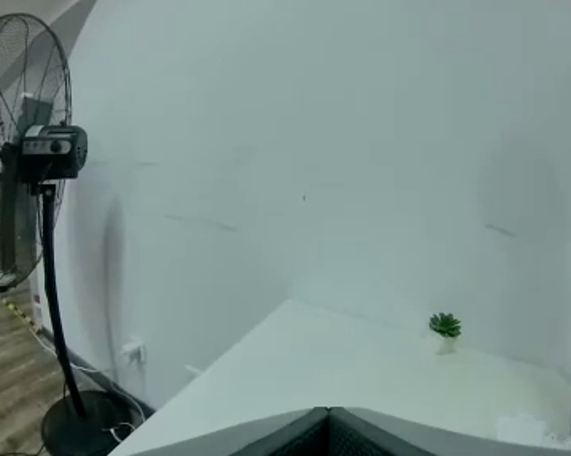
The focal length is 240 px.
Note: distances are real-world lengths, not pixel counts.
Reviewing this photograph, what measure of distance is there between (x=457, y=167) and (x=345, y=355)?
0.476 metres

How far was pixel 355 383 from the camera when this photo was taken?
10.76 inches

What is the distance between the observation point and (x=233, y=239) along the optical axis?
0.649m

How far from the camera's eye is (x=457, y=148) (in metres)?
0.475

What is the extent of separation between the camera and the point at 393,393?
257 mm

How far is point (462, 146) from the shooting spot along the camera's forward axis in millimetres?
472

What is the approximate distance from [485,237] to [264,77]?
0.684m

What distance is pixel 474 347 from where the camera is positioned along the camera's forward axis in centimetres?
42.3

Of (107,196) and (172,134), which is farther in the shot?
(107,196)

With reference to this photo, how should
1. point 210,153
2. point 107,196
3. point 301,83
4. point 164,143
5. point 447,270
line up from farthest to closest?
point 107,196, point 164,143, point 210,153, point 301,83, point 447,270

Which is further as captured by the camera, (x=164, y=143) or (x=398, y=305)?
(x=164, y=143)

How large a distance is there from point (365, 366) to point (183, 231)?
611 millimetres

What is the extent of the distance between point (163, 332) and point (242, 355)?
1.920 feet

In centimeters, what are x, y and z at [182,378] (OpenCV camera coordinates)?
(-38.6, 50.6, 71.6)

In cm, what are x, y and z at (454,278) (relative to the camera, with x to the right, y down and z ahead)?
(38.4, 10.0, 46.0)

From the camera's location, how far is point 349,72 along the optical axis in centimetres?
56.6

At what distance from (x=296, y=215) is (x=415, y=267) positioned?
0.308 metres

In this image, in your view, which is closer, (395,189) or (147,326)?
(395,189)

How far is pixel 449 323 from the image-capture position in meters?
0.392

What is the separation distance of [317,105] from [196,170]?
1.204 ft

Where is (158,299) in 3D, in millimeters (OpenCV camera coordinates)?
(-429, 217, 744)

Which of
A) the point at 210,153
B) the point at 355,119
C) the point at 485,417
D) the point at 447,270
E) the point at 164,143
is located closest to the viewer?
the point at 485,417

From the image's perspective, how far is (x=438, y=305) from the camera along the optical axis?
0.467 m
